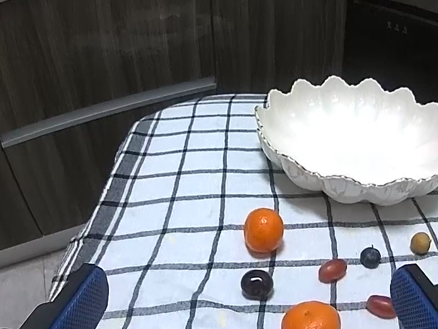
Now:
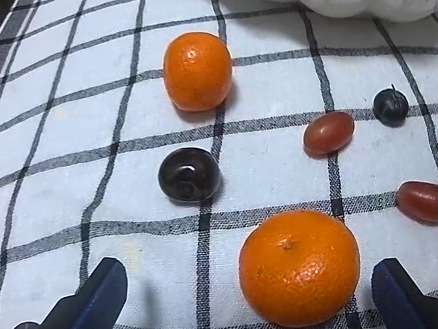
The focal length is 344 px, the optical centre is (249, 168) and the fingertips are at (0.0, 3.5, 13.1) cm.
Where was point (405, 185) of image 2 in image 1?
[371, 296]
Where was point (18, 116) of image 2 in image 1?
[139, 232]
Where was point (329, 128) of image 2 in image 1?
[333, 267]
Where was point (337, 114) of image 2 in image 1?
[338, 260]
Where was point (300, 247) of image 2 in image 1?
[313, 314]
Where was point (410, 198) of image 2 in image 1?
[374, 303]
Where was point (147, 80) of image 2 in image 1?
[230, 230]
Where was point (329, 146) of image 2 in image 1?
[332, 276]
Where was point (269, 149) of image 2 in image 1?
[299, 276]
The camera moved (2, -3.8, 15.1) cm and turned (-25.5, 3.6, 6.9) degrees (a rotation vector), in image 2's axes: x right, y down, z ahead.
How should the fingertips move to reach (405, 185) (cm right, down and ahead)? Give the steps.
Match in image 1: (371, 296)
Lens distortion: too large to triangulate
Depth ~ 15.3 cm
Right of the camera ~ 7.5 cm
Down from the camera ~ 0.8 cm
Offset = (right, down, depth) - fingertips = (7.5, 0.8, 15.3) - (0.0, 3.5, 13.1) = (7.5, -2.7, 2.2) cm
Is that point where the fingertips would close? no
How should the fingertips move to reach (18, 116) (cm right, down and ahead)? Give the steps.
Match in image 1: (139, 232)
Lens distortion: too large to triangulate
Depth ~ 20.4 cm
Right of the camera ~ -16.6 cm
Down from the camera ~ -3.8 cm
Offset = (right, down, depth) - fingertips = (-16.6, -3.8, 20.4) - (0.0, 3.5, 13.1) = (-16.6, -7.3, 7.3) cm
Is that point where the fingertips would close? no
